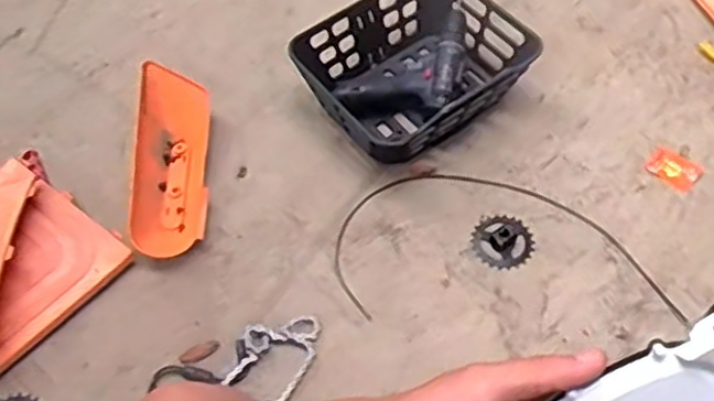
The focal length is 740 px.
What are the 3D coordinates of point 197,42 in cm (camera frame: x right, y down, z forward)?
(-27.6, -27.4, 128.3)

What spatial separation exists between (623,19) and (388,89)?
459 mm

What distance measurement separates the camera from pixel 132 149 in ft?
3.801

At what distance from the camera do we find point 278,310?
100.9 centimetres

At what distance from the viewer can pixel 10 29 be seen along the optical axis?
1.345 metres

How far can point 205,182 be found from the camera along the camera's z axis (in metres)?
1.089

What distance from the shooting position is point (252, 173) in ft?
3.746

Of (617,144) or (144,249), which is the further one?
(617,144)

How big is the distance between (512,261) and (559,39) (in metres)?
0.456

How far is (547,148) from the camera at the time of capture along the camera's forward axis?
3.732 feet

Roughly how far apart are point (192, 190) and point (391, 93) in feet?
1.126

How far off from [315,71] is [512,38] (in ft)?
1.080

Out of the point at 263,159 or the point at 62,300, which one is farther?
the point at 263,159

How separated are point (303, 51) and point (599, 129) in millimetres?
481

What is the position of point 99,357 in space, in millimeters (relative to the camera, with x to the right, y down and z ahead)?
(-341, 208, 979)

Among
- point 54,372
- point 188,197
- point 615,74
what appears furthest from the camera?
point 615,74

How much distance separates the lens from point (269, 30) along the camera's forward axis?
1.303 m

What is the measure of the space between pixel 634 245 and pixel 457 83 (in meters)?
0.355

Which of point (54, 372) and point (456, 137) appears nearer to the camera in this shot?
point (54, 372)

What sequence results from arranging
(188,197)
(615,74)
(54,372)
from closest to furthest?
1. (54,372)
2. (188,197)
3. (615,74)

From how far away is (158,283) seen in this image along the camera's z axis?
1042mm

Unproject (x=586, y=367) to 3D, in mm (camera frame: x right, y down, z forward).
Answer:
(108, 78, 347)

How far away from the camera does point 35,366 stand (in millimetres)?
970
